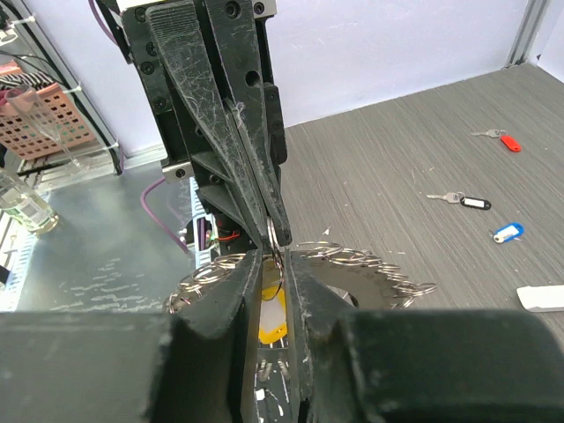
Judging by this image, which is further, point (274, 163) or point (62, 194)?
point (62, 194)

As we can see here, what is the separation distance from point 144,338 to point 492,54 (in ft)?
3.49

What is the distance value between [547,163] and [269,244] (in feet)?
2.24

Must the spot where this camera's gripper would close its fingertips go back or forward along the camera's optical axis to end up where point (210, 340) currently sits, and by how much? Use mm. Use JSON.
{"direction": "back", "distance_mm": 104}

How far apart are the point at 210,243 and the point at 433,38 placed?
0.68m

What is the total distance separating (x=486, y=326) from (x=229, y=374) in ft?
0.14

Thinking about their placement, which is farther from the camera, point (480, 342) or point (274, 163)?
point (274, 163)

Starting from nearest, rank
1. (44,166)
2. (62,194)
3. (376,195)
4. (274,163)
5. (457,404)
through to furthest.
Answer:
(457,404)
(274,163)
(376,195)
(62,194)
(44,166)

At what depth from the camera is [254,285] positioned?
10.6 centimetres

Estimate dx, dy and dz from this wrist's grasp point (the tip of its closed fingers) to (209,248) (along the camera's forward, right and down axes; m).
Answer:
(0.475, -0.120, 0.041)

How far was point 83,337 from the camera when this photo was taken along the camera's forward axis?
0.110 feet

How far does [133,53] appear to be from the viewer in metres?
0.17

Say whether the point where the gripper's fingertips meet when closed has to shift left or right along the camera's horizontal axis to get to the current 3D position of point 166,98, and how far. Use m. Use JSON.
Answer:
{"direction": "left", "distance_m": 0.056}

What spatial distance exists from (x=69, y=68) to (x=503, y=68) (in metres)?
1.01

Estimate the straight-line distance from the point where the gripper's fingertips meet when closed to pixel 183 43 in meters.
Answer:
0.10

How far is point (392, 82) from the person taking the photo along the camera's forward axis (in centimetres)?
85.2

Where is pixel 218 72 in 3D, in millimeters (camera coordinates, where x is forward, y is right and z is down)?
(166, -28, -69)

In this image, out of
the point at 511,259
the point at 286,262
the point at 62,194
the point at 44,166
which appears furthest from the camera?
the point at 44,166

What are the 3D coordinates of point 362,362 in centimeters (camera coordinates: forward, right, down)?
(3.3, 0.8, 1.4)

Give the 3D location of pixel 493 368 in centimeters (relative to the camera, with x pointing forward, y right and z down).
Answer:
(3.2, 2.0, 1.4)

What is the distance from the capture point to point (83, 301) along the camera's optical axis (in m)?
0.60

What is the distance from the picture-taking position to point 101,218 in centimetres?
72.4

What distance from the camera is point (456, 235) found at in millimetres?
560

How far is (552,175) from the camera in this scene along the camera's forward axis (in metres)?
0.60

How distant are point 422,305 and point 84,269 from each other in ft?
1.94

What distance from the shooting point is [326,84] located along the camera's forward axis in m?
0.82

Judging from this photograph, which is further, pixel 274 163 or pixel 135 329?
pixel 274 163
